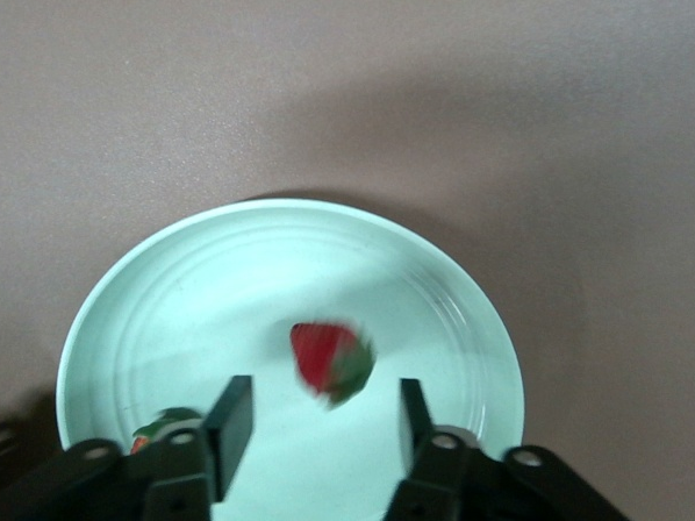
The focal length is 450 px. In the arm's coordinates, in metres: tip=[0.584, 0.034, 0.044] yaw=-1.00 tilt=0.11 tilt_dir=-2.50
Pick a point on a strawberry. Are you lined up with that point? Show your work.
Strawberry: pixel (329, 362)
Going straight down, the gripper lands at: (326, 399)
Gap right in the image ≈ 0.001 m
Gap up in the image ≈ 0.015 m
Image right, in the arm's axes = (cos(yaw), sin(yaw)) = (cos(-1.00), sin(-1.00)) = (0.540, -0.841)
Image up, in the arm's axes = (-sin(yaw), cos(yaw)) = (0.841, 0.540)
Move = gap right * image right + gap up * image up = 0.001 * (0.540, -0.841) + 0.015 * (0.841, 0.540) = (0.013, 0.007) m
Target = tip + move = (0.584, 0.034) + (0.013, 0.007) = (0.597, 0.041) m
Distance to move = sqrt(0.013^2 + 0.007^2) = 0.015 m
Lined up (within 0.02 m)? 0.015 < 0.02, so yes
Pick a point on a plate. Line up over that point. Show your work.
Plate: pixel (130, 313)
Going straight down, the gripper lands at: (326, 399)
Gap right in the image ≈ -0.085 m
Gap up in the image ≈ 0.029 m
Image right, in the arm's axes = (cos(yaw), sin(yaw)) = (cos(-1.00), sin(-1.00)) = (0.540, -0.841)
Image up, in the arm's axes = (-sin(yaw), cos(yaw)) = (0.841, 0.540)
Move = gap right * image right + gap up * image up = -0.085 * (0.540, -0.841) + 0.029 * (0.841, 0.540) = (-0.022, 0.087) m
Target = tip + move = (0.584, 0.034) + (-0.022, 0.087) = (0.562, 0.121) m
Distance to move = sqrt((-0.022)^2 + 0.087^2) = 0.090 m
Lined up before the move (within 0.02 m)? 0.090 >= 0.02, so no
